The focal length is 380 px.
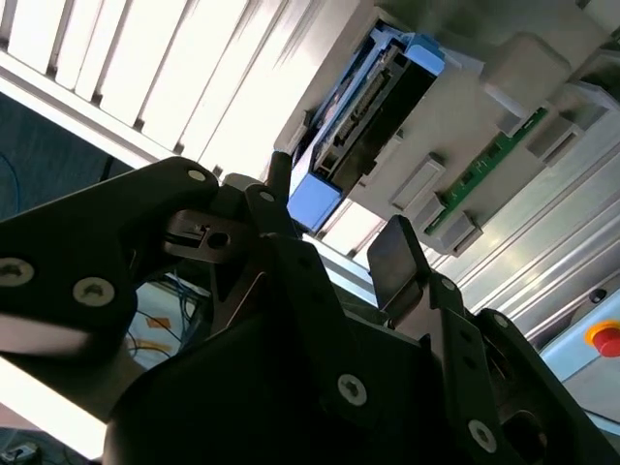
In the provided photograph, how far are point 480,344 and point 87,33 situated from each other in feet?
1.177

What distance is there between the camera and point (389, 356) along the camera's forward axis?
85mm

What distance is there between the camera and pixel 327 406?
6.1 cm

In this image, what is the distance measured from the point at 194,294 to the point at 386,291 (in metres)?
1.270

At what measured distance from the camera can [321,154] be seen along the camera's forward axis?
0.622ft

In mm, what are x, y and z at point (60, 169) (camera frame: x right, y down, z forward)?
(-849, -210, 1295)

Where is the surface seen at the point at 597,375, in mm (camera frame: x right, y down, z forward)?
(323, 163, 425)

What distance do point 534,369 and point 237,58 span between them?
0.972ft

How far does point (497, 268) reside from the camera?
0.400m

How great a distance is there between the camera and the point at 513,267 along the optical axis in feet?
1.307

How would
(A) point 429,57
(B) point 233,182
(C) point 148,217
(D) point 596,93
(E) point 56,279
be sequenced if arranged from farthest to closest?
(D) point 596,93, (A) point 429,57, (B) point 233,182, (C) point 148,217, (E) point 56,279

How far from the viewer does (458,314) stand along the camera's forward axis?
109mm

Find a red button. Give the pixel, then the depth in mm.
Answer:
[604,338], 370 mm

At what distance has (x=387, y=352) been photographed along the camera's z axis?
0.282ft

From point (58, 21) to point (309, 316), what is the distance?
353 mm

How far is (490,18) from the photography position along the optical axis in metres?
0.280

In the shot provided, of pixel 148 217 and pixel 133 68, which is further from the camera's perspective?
pixel 133 68

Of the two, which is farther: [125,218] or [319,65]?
[319,65]
